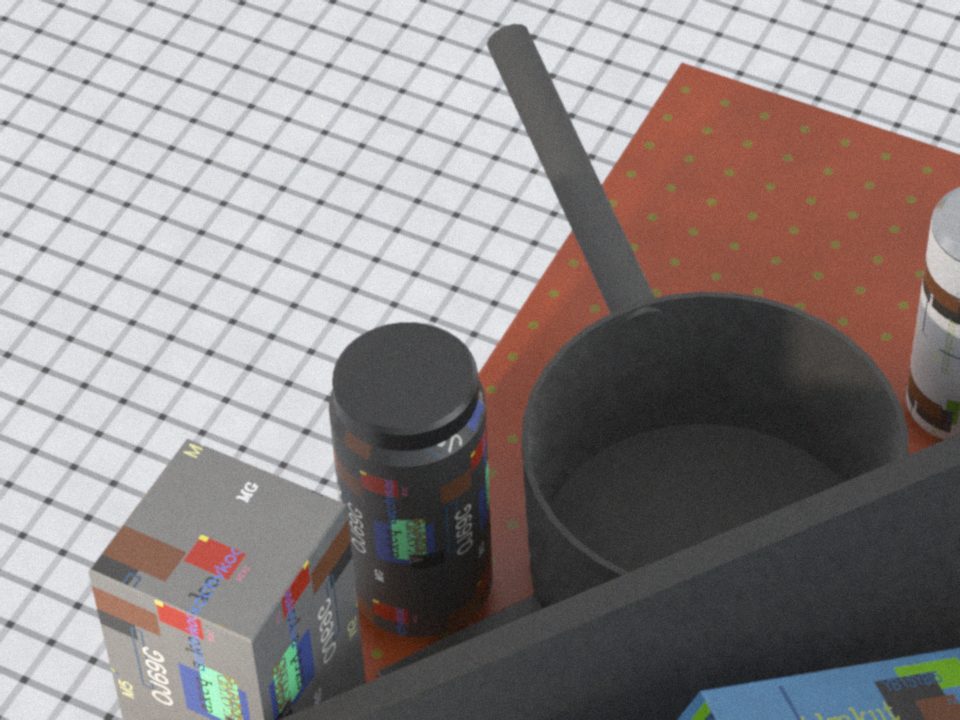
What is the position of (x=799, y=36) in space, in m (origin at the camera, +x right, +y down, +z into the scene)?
(0.297, -0.300, 2.577)

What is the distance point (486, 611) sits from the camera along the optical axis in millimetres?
1280

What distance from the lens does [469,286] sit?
2.392 m

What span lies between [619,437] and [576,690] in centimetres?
24.9

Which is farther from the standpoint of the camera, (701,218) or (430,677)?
(701,218)

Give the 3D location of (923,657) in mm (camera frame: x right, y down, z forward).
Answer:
(181, 121, 1131)

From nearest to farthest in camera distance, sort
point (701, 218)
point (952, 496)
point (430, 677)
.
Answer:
point (430, 677)
point (952, 496)
point (701, 218)

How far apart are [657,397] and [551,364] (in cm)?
9.1

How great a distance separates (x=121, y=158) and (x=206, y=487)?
148.3 centimetres

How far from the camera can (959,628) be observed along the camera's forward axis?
3.991ft

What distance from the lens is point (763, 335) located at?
1.285 metres

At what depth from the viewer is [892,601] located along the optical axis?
1171 millimetres

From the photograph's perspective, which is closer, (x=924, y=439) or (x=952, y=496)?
(x=952, y=496)

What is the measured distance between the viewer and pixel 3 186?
8.146ft

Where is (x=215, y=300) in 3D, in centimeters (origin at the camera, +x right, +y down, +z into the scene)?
(-22.8, -5.1, 239.0)

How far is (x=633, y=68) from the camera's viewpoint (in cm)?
255.7

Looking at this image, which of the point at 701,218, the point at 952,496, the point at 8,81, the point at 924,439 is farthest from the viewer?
the point at 8,81

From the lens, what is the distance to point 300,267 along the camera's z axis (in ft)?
7.912

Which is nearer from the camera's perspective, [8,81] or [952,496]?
[952,496]

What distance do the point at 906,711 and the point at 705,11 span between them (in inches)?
61.75

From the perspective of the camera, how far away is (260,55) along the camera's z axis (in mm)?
2581

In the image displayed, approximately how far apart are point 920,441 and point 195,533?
1.431 feet

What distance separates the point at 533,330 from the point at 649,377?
98mm
